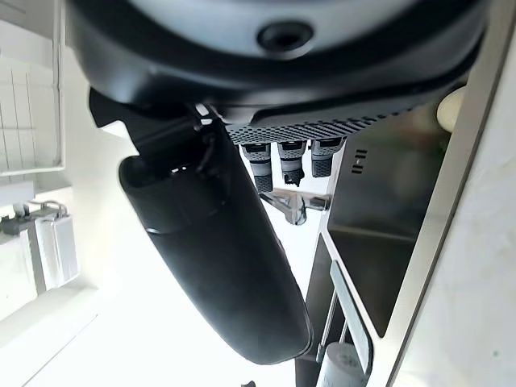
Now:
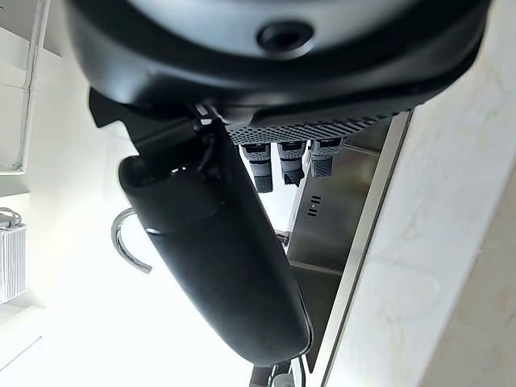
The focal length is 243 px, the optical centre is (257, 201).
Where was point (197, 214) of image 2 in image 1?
on the gripper
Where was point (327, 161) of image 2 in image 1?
on the gripper
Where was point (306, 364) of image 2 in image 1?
[371, 327]
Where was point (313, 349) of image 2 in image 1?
[376, 312]
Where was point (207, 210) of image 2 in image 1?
on the gripper
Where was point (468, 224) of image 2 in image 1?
out of view
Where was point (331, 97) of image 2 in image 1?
on the gripper
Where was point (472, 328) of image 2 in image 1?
out of view
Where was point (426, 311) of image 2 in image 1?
out of view
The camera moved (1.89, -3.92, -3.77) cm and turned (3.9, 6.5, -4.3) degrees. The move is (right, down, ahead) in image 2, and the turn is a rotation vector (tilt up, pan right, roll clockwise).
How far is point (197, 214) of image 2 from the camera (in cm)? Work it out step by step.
Match in image 1: it moves with the camera, so can't triangulate
Depth by eye ≈ 6.4 cm
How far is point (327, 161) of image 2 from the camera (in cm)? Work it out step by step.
Match in image 1: it moves with the camera, so can't triangulate
Depth by eye ≈ 17.9 cm
